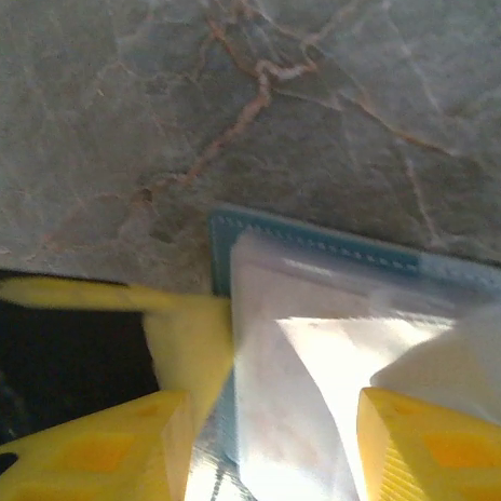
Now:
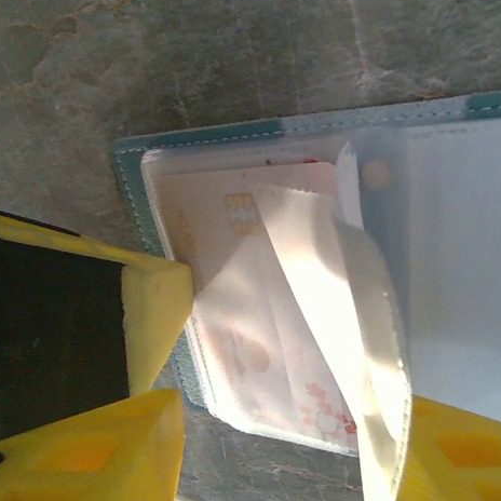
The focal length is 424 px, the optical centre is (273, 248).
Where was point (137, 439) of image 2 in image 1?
on the gripper
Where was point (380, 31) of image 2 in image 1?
[446, 201]
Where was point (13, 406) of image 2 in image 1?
moved
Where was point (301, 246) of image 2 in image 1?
hidden
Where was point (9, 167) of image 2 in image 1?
hidden
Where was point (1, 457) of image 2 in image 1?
on the gripper
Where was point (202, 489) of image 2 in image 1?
out of view
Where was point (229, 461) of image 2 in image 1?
out of view
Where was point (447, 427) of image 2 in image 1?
on the gripper
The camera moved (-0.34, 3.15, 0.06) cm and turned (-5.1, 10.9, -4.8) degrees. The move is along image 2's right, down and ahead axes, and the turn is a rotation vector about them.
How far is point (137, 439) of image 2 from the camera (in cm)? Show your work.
Same point in image 1: it moves with the camera, so can't triangulate
Estimated depth ≈ 6.8 cm
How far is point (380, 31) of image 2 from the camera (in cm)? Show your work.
Same point in image 1: (446, 201)
Lens distortion: small
Corrected for the turn = (446, 201) rotated by (5.1, -10.9, 4.8) degrees = (364, 177)
Parallax in y = 177 - 31 = 146 px
Pixels from centre = 177 - 248 = -71 px
Depth = (focal length × move down - pixels from centre × move ahead) / parallax = (424 × 3.15 - (-71) × 0.06) / 146 = (1335.6 - (-4.26)) / 146 = 1339.86 / 146 = 9.2 cm
